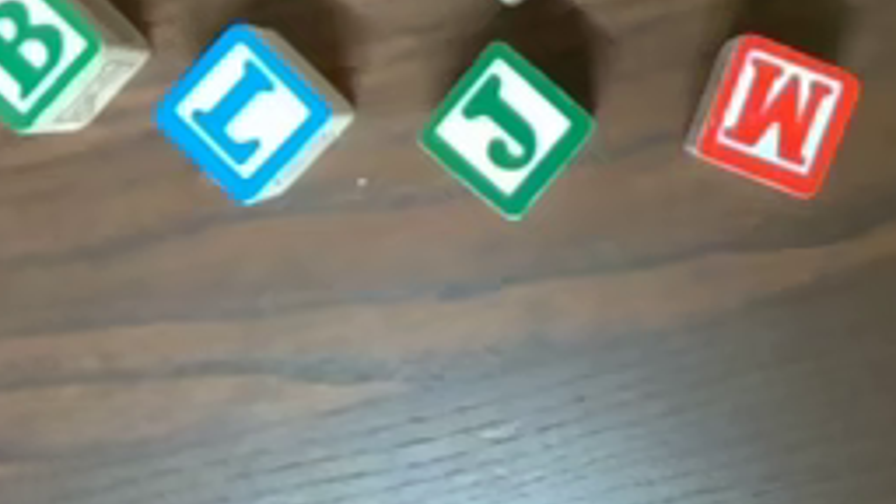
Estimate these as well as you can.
Question: In the camera's view, should the gripper head left or right to get from the red block at (778, 99) to the blue block at (257, 113)?
Answer: left

Question: If you listed the objects in the order a Hebrew reader scans a line, which comes first, the blue block at (257, 113) or the red block at (778, 99)?
Answer: the red block

